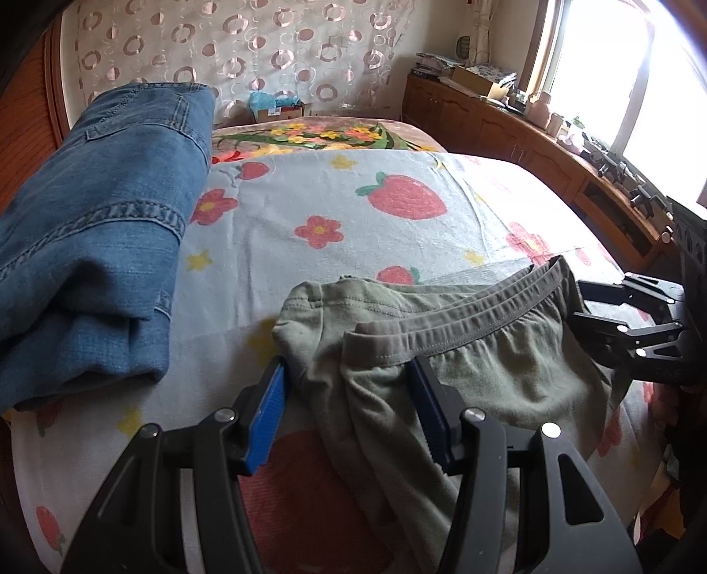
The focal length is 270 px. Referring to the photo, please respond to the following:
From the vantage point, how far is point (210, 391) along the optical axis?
11.3 centimetres

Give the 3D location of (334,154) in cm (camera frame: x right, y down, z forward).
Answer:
(-1.9, -15.5, 27.5)

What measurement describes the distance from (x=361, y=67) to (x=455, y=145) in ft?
2.85

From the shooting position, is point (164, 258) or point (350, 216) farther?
point (350, 216)

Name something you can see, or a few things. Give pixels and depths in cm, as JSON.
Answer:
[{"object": "strawberry-and-flower sheet", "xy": [336, 207], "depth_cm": 21.1}, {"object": "olive-green pants", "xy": [463, 379], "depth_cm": 11.4}]

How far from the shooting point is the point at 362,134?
104.8 centimetres

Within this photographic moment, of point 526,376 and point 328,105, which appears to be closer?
point 526,376

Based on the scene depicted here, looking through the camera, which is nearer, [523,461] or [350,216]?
[523,461]

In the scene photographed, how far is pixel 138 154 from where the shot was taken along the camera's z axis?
0.09 m

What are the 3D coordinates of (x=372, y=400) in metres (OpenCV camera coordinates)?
(0.008, 0.041, 0.098)

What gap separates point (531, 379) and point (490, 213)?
19.0 cm

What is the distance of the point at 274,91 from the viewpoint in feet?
4.58

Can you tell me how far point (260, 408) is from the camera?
7.8 centimetres

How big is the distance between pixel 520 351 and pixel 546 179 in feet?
4.58

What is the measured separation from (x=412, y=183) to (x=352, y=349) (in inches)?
8.19

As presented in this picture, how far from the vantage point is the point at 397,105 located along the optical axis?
5.751 feet

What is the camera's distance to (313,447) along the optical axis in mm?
105

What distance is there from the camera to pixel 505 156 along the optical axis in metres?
1.19
